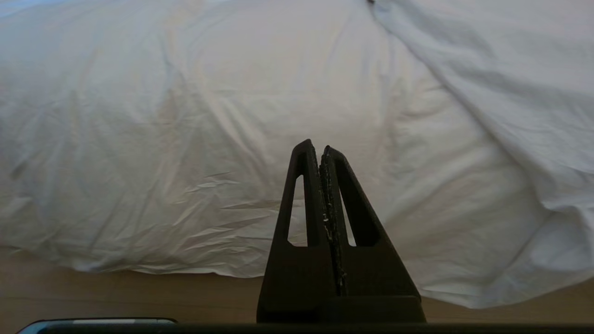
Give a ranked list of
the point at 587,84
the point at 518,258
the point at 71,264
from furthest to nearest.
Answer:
the point at 71,264, the point at 518,258, the point at 587,84

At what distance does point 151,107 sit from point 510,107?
0.467 metres

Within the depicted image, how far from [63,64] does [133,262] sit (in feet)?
1.114

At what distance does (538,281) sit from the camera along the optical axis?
37.4 cm

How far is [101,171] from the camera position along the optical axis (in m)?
0.452

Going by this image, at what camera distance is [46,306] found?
738mm

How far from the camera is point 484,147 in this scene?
1.230ft

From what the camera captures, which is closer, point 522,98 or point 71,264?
point 522,98

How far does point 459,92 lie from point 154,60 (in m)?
0.428

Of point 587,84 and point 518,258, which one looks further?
point 518,258

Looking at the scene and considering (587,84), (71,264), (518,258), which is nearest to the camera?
(587,84)

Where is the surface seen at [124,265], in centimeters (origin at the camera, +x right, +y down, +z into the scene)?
(-31.0, 18.0, 53.2)

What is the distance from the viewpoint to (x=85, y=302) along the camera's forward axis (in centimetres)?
73.8

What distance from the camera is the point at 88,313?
72.8 cm

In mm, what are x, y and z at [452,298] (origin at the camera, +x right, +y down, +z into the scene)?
(259, 222, 487)

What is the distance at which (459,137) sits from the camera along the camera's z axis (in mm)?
380

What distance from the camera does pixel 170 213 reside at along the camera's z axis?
476mm

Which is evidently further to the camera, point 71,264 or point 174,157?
point 71,264

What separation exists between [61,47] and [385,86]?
1.603ft

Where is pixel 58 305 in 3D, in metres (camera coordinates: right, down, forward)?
(-0.596, 0.352, 0.737)

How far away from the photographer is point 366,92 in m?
0.401

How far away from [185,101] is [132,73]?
96 millimetres

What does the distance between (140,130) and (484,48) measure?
474mm
